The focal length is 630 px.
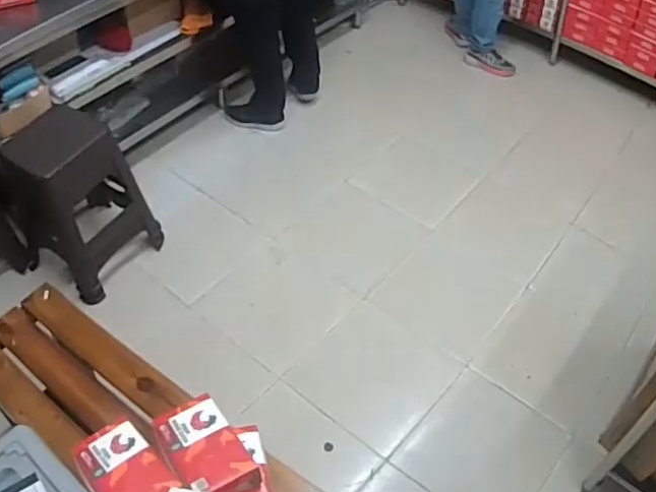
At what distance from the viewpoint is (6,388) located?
123.1 cm

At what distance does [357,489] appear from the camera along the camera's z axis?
1.586 m

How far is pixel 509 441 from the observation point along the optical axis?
1.663 meters

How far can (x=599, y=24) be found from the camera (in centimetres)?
263.8

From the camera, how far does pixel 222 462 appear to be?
94.2cm
